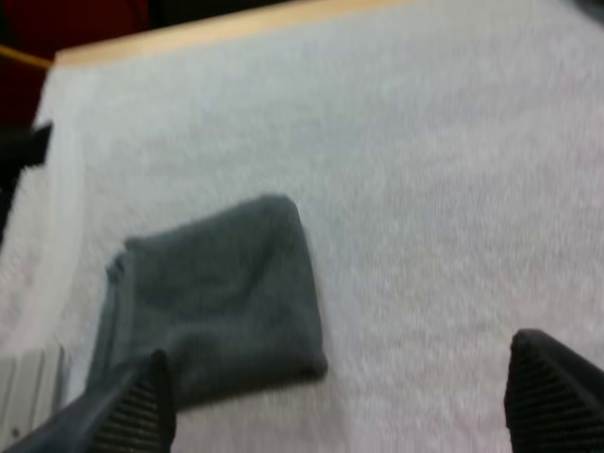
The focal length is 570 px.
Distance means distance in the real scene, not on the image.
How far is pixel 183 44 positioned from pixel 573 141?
0.443 meters

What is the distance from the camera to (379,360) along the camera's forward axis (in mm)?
367

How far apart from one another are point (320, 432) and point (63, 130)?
16.64 inches

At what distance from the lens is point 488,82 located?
0.546 m

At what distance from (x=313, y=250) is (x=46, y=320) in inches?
8.02

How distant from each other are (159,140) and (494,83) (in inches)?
12.68

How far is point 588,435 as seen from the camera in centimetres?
8.3

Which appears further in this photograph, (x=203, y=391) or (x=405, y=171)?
(x=405, y=171)

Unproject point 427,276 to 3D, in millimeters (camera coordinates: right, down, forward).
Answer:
(80, 28, 404)

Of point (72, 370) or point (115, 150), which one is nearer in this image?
point (72, 370)

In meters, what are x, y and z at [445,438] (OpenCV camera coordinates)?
(0.075, 0.114, 0.328)

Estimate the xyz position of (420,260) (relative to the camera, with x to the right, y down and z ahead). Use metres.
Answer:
(0.077, 0.017, 0.415)

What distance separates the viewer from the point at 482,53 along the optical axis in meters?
0.580

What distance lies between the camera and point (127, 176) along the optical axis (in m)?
0.528

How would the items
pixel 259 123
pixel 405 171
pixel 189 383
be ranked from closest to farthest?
pixel 189 383 < pixel 405 171 < pixel 259 123

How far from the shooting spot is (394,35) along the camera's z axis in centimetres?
62.5

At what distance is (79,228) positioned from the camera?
0.489m

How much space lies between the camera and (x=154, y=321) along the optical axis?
384 mm

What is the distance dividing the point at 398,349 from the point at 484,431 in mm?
71

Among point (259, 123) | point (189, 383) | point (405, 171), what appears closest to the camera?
point (189, 383)

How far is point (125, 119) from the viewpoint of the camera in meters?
0.589

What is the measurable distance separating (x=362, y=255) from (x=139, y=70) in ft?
1.242

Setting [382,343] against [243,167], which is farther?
[243,167]
